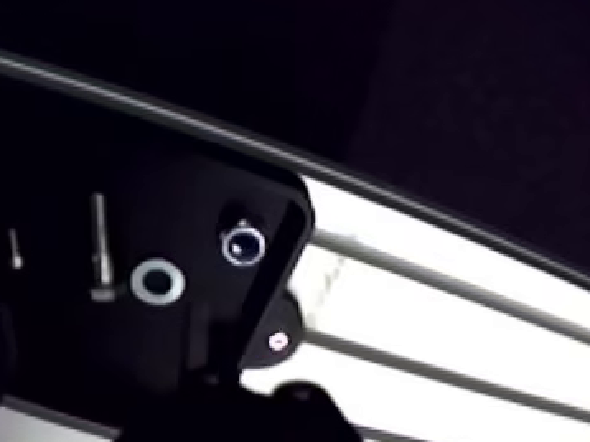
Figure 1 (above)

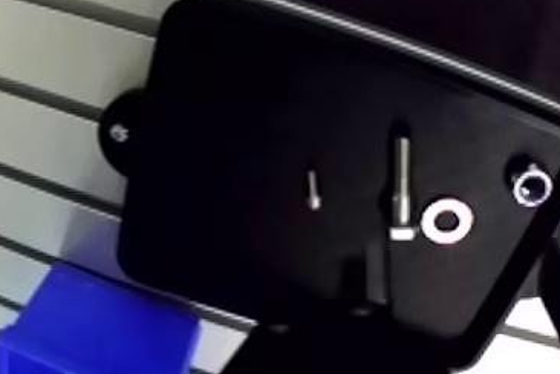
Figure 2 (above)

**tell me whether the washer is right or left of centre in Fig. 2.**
right

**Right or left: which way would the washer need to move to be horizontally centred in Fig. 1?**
right

